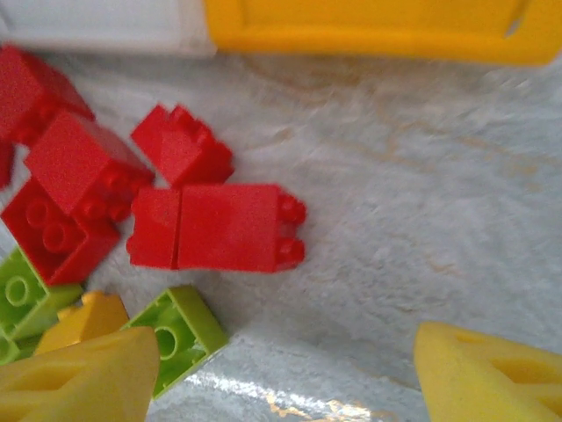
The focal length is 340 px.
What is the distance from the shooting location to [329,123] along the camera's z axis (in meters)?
0.151

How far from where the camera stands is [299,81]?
0.516 feet

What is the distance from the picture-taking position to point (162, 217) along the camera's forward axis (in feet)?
0.433

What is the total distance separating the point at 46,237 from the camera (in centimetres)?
15.8

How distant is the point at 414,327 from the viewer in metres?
0.133

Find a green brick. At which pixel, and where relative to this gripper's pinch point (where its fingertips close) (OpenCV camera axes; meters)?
(176, 331), offset (-0.043, 0.012, 0.043)

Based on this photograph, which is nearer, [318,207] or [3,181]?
[318,207]

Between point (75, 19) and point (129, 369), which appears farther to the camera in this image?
point (75, 19)

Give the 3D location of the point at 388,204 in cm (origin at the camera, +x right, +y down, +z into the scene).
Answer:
(4.4, -0.3, 14.1)

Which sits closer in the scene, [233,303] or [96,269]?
[233,303]

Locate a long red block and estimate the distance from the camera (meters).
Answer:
(219,228), 0.125 meters

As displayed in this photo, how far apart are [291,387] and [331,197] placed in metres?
0.081

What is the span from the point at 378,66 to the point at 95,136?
12.7 centimetres

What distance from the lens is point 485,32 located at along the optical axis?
106 millimetres

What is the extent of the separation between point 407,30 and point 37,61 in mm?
180

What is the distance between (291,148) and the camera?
15.4cm

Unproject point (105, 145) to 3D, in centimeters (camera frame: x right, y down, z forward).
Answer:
(-7.8, -2.9, 15.1)

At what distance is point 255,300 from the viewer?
0.151 metres
